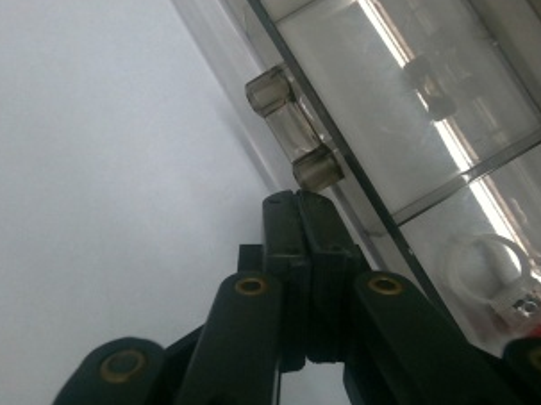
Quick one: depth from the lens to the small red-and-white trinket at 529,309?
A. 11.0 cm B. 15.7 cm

A

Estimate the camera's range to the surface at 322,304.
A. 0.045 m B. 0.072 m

B

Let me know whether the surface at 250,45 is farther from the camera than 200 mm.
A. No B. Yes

A

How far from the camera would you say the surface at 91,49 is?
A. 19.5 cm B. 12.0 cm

B

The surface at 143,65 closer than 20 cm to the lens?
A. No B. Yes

B

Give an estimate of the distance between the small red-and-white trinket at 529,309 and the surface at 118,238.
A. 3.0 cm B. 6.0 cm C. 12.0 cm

C

